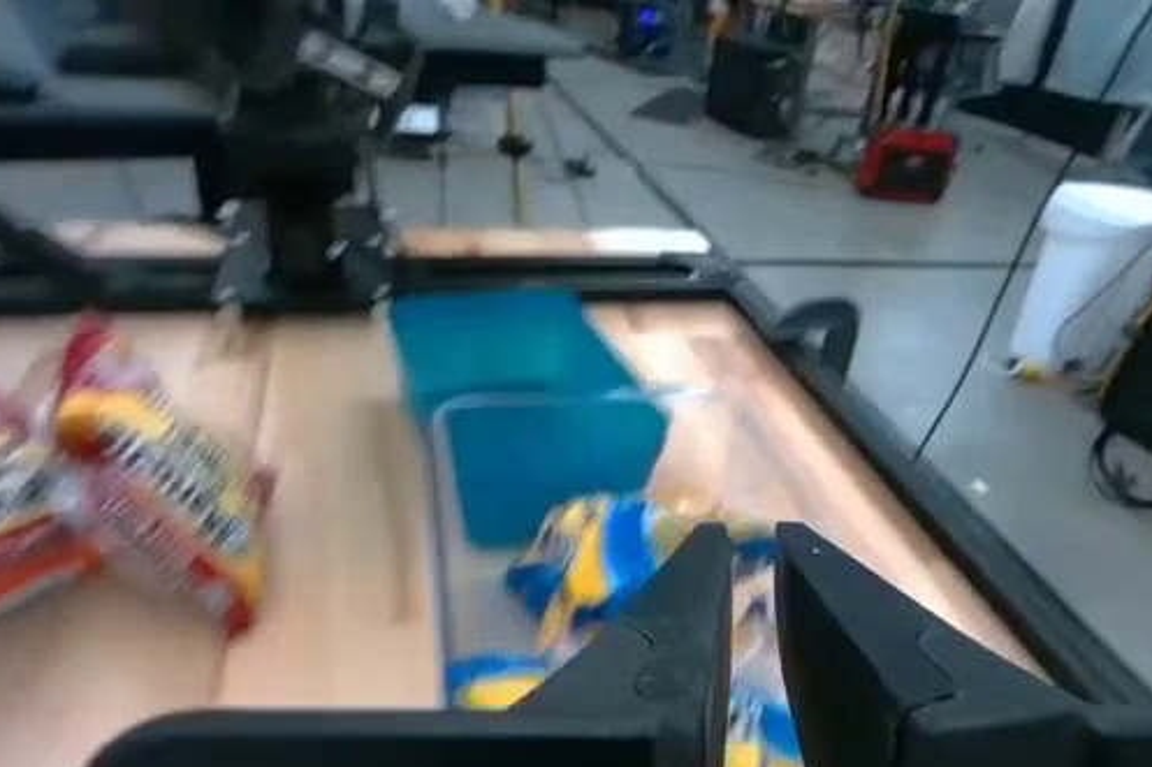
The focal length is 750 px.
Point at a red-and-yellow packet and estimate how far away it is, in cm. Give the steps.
Location: (175, 485)
Endpoints: (58, 397), (260, 582)
Apparent span = sqrt((260 - 58)**2 + (582 - 397)**2) = 274 px
Actual span ~ 11.1 cm
Distance from the camera = focal length * actual span / apparent span = 750 * 11.1 / 274 = 30.4 cm
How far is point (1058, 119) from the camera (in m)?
4.189
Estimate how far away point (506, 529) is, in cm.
40.3
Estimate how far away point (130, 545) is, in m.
0.312
